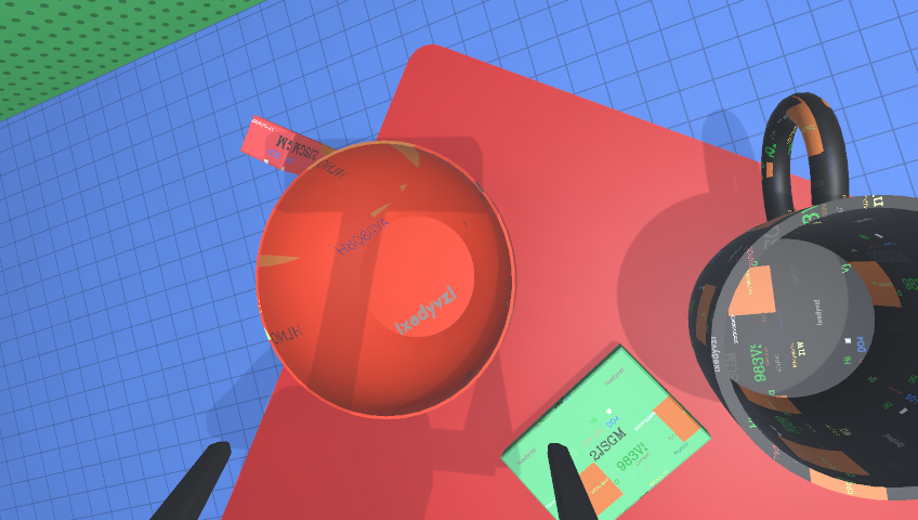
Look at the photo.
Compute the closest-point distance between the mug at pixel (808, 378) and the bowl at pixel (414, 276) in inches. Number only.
2.5

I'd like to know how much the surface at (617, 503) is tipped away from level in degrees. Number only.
0

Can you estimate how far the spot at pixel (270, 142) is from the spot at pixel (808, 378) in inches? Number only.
9.7

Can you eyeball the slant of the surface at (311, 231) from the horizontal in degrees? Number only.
62

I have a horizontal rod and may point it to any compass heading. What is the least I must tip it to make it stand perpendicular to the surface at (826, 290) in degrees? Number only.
90

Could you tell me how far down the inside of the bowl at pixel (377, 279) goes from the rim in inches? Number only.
1.9

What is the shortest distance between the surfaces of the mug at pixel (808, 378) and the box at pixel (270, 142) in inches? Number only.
6.8

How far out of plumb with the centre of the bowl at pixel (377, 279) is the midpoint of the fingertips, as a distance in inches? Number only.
2.1

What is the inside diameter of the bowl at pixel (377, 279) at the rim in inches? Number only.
4.4

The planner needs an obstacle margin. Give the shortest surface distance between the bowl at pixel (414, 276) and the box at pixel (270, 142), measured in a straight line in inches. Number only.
0.3

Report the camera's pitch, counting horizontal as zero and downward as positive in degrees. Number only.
75

